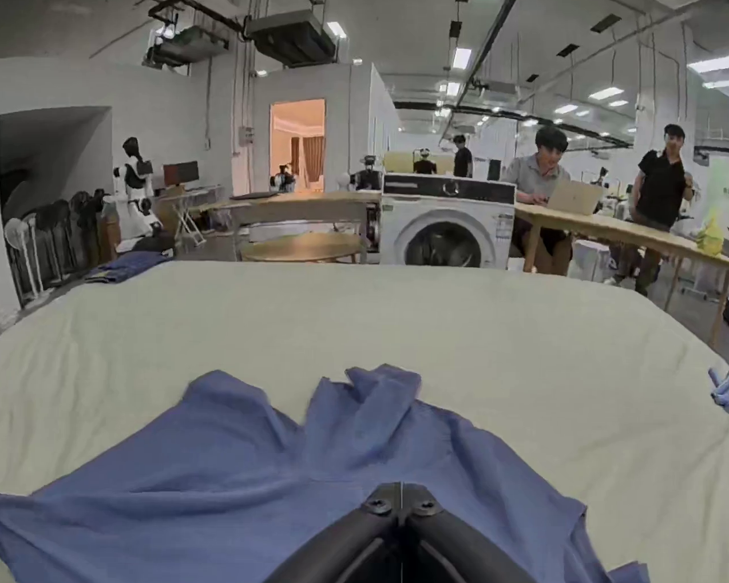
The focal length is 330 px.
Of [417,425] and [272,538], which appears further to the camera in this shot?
[417,425]

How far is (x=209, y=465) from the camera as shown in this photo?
0.910ft

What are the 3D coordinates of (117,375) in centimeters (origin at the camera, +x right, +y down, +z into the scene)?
(-41.5, 11.7, 43.1)

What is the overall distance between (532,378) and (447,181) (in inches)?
42.09

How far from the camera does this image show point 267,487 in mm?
250

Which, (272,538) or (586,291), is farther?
(586,291)

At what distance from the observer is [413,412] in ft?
1.09

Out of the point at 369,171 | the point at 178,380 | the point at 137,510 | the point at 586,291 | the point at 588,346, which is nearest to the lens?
the point at 137,510

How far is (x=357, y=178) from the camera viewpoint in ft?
9.03

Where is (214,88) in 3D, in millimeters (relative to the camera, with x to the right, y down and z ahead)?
(-2817, -3832, 5009)

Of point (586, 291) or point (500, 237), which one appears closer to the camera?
point (586, 291)

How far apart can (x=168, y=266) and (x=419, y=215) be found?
1015 millimetres

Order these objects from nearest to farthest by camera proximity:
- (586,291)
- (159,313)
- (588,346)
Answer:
(588,346), (159,313), (586,291)

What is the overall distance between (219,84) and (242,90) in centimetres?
47.2

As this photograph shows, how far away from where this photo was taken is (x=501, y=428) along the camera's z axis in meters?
0.33

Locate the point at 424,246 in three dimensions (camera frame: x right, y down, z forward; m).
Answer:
(0.265, -0.207, 1.446)

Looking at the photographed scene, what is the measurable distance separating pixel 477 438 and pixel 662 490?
238mm

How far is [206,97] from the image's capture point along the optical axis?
5.13 m

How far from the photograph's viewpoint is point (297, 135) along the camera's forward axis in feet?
19.92

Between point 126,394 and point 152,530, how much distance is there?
25.9cm

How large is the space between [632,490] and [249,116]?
23.163ft

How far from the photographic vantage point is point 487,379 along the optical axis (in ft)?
1.40

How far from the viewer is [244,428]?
1.076ft
